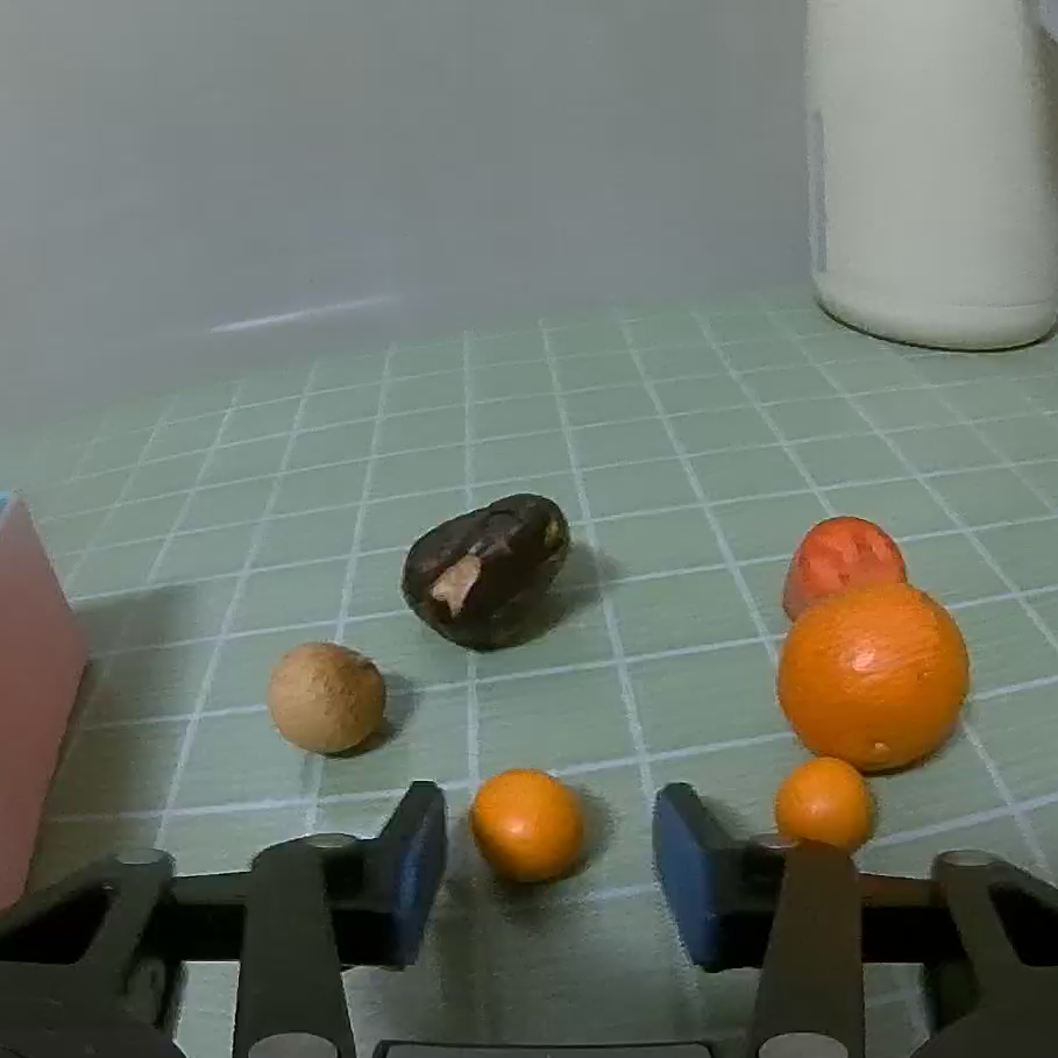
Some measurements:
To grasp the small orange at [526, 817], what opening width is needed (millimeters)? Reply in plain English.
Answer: A gripper closing on the small orange at [526, 817] needs an opening of about 21 millimeters.
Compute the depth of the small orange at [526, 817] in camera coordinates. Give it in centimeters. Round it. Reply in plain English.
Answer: In camera coordinates, the small orange at [526, 817] has a depth of 16 centimeters.
